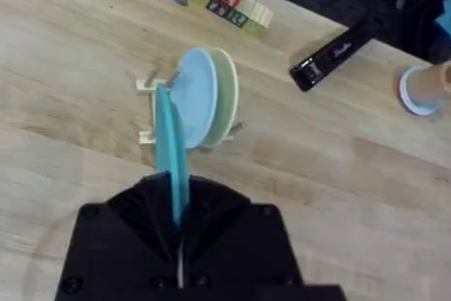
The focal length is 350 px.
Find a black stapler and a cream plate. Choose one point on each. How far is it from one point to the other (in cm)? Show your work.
Black stapler: at (334, 55), depth ≈ 48.1 cm
Cream plate: at (226, 90), depth ≈ 38.1 cm
Difference in the image plane ≈ 17.4 cm
Depth difference = 48.1 − 38.1 = 10.0 cm
Total distance = √(difference in the image plane² + depth difference²) = √(17.4² + 10.0²) = 20.1 cm
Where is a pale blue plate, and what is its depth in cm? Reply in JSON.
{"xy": [195, 93], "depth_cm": 39.9}
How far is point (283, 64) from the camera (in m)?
0.530
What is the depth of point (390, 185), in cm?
54.7
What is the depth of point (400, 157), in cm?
56.3
